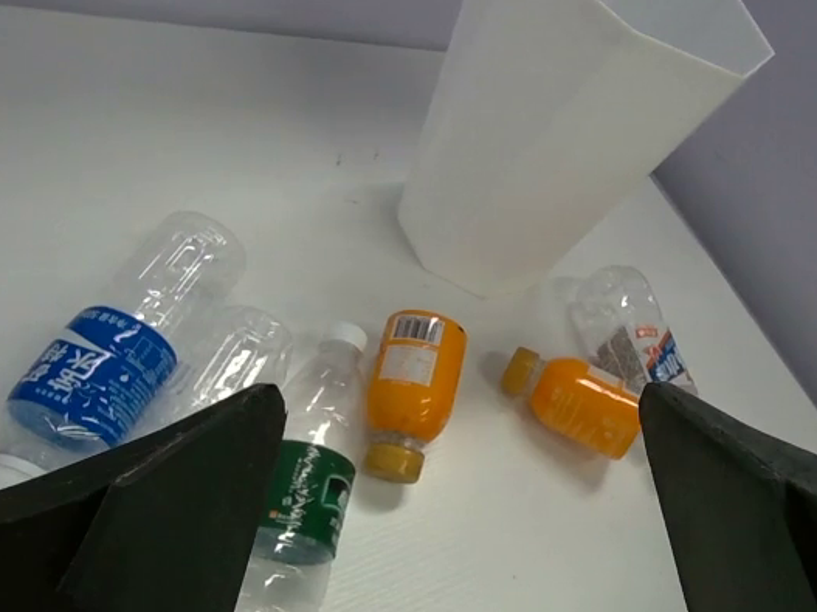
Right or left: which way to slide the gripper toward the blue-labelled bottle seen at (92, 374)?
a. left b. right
a
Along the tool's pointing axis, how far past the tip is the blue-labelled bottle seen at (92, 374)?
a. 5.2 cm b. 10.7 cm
b
